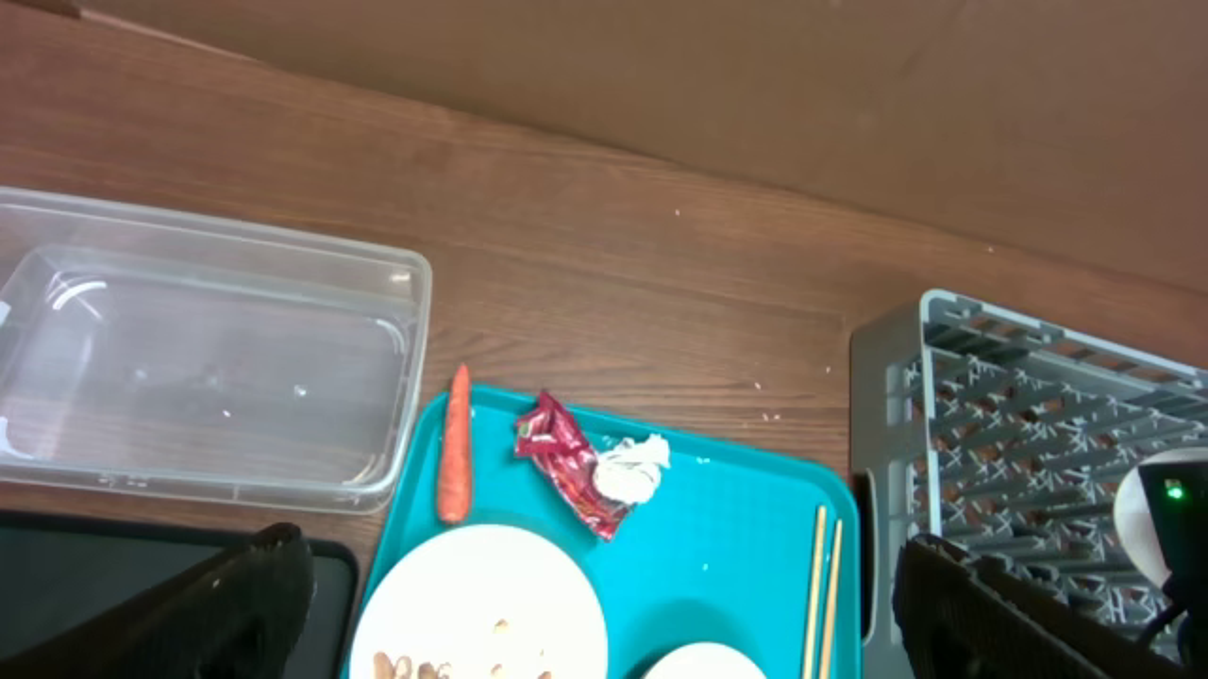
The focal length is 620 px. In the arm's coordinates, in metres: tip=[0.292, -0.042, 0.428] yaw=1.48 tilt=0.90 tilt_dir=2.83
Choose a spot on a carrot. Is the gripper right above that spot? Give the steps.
Carrot: pixel (455, 480)
Where the gripper would land: (455, 599)
Error right in the picture: about -0.010 m
Error up in the picture: about 0.087 m
Picture right, in the arm's axes = (cos(yaw), sin(yaw)) = (cos(1.48), sin(1.48)) = (0.091, 0.996)
Picture up, in the arm's axes = (-sin(yaw), cos(yaw)) = (-0.996, 0.091)
Move = error right * picture right + error up * picture up = -0.010 * (0.091, 0.996) + 0.087 * (-0.996, 0.091) = (-0.088, -0.002) m
Goal = tip + move = (0.292, -0.042) + (-0.088, -0.002) = (0.204, -0.044) m
Distance to move = sqrt((-0.088)^2 + (-0.002)^2) = 0.088 m
Lined up (within 0.02 m)? 0.088 >= 0.02, so no
